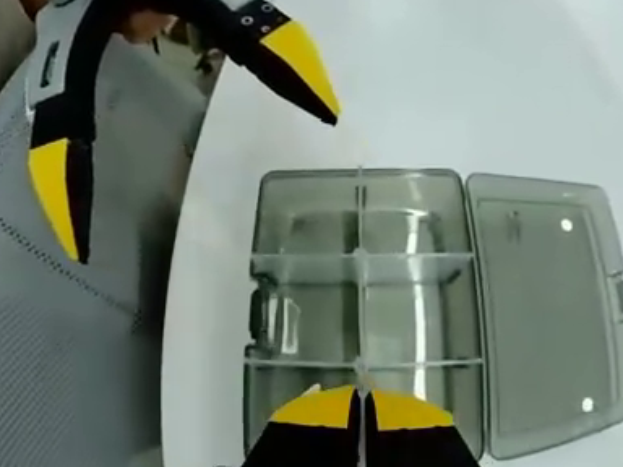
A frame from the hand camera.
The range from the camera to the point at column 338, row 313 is 207 mm.
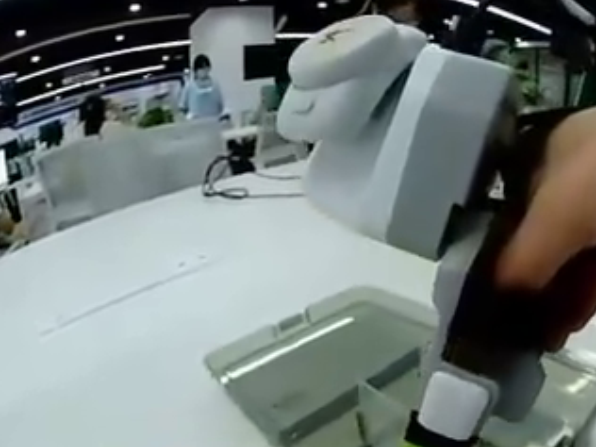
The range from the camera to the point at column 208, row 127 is 1213 mm.
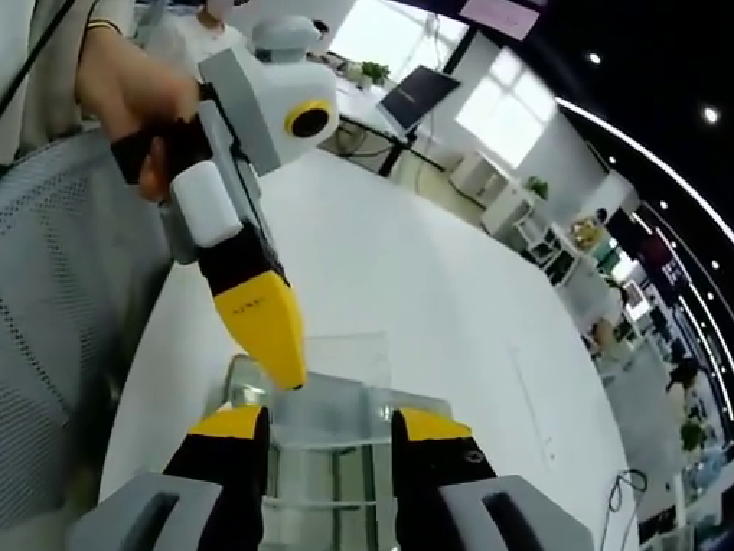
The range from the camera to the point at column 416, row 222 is 696 mm.
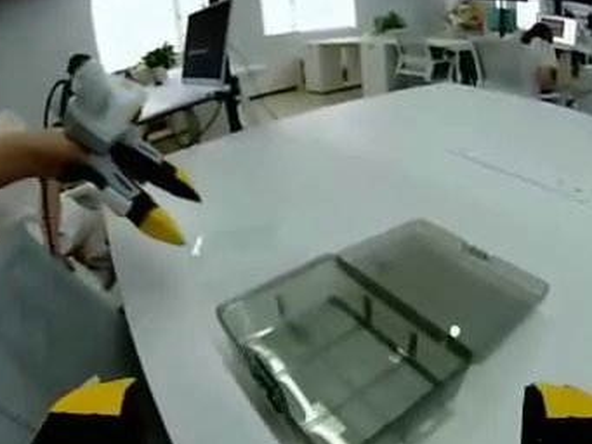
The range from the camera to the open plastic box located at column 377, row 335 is 292 mm.
